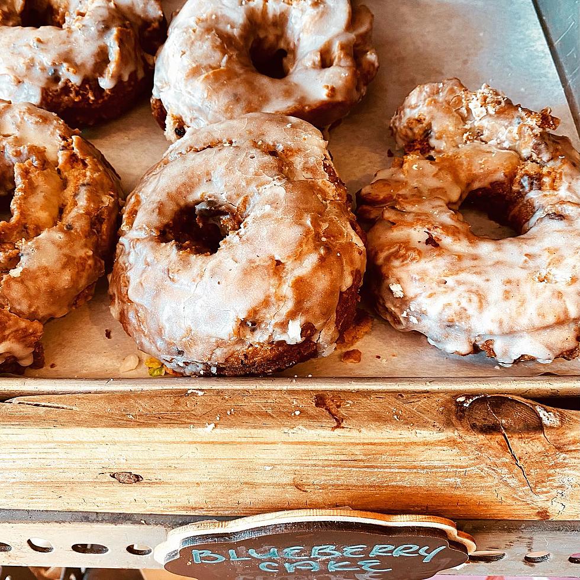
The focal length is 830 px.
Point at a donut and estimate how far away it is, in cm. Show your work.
Position in the image: (239, 251)
Opposite edges: (175, 370), (305, 122)
Size in the image = √((305 − 175)² + (370 − 122)²) = 280 px
Actual size ≈ 9.1 cm
Distance from the camera = focal length × actual size ÷ size in the image = 830 × 9.1 ÷ 280 = 27.0 cm
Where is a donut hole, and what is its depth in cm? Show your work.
Position in the image: (200, 228)
Opposite edges: (159, 237), (240, 219)
Size in the image = √((240 − 159)² + (237 − 219)²) = 83 px
Actual size ≈ 2.9 cm
Distance from the camera = focal length × actual size ÷ size in the image = 830 × 2.9 ÷ 83 = 29.0 cm
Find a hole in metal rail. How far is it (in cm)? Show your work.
Position in the image: (89, 548)
Opposite edges: (70, 547), (108, 549)
Size in the image = √((108 − 70)² + (549 − 547)²) = 38 px
Actual size ≈ 1.4 cm
Distance from the camera = focal length × actual size ÷ size in the image = 830 × 1.4 ÷ 38 = 30.6 cm
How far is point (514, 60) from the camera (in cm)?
37.9
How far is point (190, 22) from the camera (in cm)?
33.0
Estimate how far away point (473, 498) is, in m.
0.257
